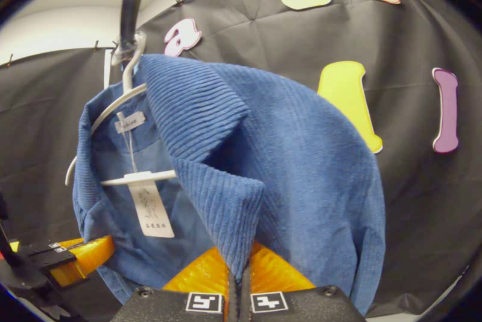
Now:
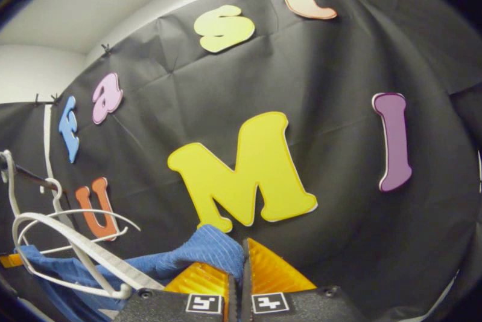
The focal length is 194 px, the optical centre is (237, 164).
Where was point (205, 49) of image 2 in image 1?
[286, 5]
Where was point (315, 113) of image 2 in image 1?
[386, 70]
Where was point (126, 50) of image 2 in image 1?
[201, 1]
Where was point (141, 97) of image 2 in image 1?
[221, 37]
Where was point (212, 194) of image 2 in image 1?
hidden
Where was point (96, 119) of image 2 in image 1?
[169, 55]
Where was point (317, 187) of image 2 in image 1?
[384, 132]
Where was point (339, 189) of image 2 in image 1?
[401, 138]
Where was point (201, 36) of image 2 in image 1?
out of view
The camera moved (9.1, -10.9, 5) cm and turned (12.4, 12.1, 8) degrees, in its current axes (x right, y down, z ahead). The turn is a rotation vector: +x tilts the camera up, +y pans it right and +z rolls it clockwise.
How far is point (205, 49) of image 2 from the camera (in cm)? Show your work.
Same point in image 1: (286, 5)
Lens distortion: too large to triangulate
Estimated depth ≈ 52.2 cm
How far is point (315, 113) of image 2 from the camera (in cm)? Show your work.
Same point in image 1: (386, 70)
Lens distortion: too large to triangulate
Estimated depth ≈ 43.1 cm
